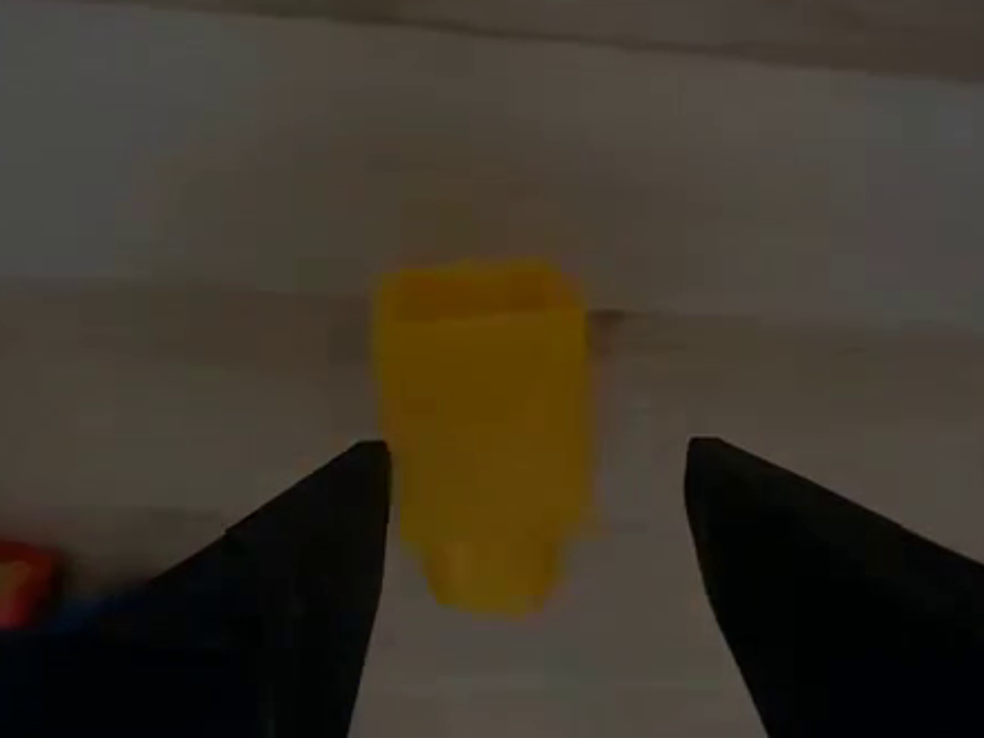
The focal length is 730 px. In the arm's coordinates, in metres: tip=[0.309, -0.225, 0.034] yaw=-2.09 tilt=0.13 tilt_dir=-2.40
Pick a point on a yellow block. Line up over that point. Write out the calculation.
Yellow block: pixel (477, 430)
Where the gripper would land: (536, 447)
Offset right in the image: about -0.009 m
Offset up in the image: about 0.004 m
Image right, in the arm's axes = (cos(yaw), sin(yaw)) = (cos(-2.09), sin(-2.09)) = (-0.496, -0.868)
Image up, in the arm's axes = (-sin(yaw), cos(yaw)) = (0.868, -0.496)
Move = offset right * image right + offset up * image up = -0.009 * (-0.496, -0.868) + 0.004 * (0.868, -0.496) = (0.008, 0.006) m
New position = tip + move = (0.309, -0.225) + (0.008, 0.006) = (0.317, -0.219) m
Length of the move = sqrt(0.008^2 + 0.006^2) = 0.010 m
Already lined up (within 0.02 m)? 0.010 < 0.02, so yes
